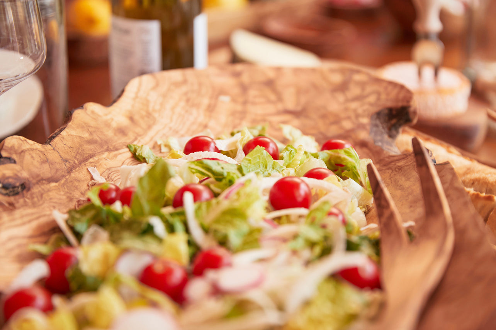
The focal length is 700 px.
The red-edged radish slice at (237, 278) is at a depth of 37.0 cm.
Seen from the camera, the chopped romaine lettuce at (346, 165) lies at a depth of 54.2 cm.
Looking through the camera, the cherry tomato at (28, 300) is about 37.3 cm away.
